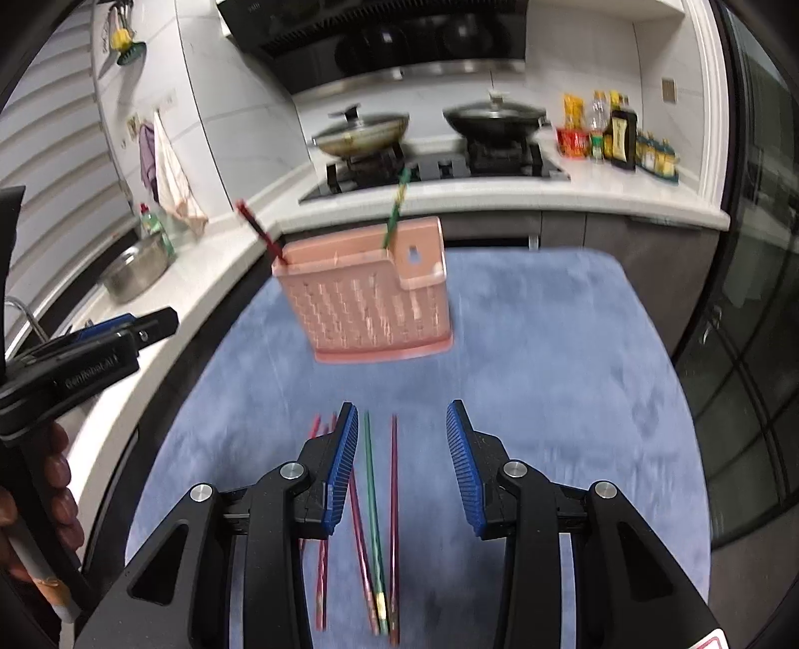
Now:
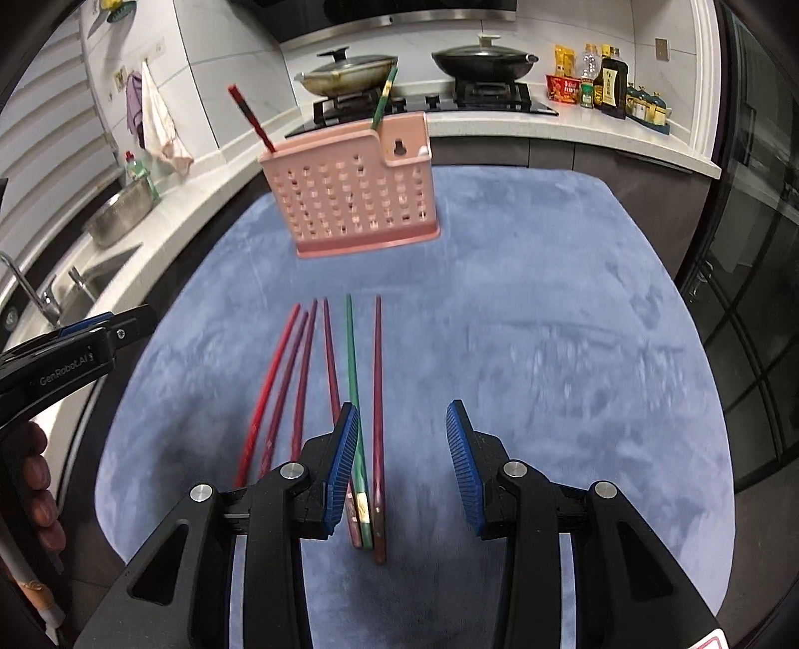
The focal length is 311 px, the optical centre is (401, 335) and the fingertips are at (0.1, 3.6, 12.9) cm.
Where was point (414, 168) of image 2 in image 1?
[428, 288]
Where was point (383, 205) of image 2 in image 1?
[398, 318]
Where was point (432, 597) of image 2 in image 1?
out of view
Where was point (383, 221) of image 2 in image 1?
[398, 333]
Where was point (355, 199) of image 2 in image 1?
[370, 312]
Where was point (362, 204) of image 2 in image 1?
[377, 316]
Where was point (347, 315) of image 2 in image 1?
[365, 434]
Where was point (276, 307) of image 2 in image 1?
[297, 415]
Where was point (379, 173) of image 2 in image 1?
[394, 291]
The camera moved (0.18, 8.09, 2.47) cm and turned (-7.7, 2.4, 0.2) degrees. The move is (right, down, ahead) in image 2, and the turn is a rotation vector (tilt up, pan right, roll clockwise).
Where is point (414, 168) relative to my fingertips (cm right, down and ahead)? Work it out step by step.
Same point in image 1: (428, 288)
Lens distortion: too large to triangulate
Estimated depth ≈ 29.0 cm
Right of the camera ≈ 1.3 cm
Down from the camera ≈ -17.4 cm
Offset = (right, down, depth) − fingertips = (1.3, -17.4, 29.0) − (0.1, 3.6, 12.9) = (1.2, -21.0, 16.1) cm
Is that point where the fingertips would close? no
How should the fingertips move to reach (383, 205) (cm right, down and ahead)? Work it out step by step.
Same point in image 1: (398, 318)
Lens distortion: too large to triangulate
Estimated depth ≈ 32.3 cm
Right of the camera ≈ -2.0 cm
Down from the camera ≈ -14.4 cm
Offset = (right, down, depth) − fingertips = (-2.0, -14.4, 32.3) − (0.1, 3.6, 12.9) = (-2.1, -18.0, 19.4) cm
Is that point where the fingertips would close? no
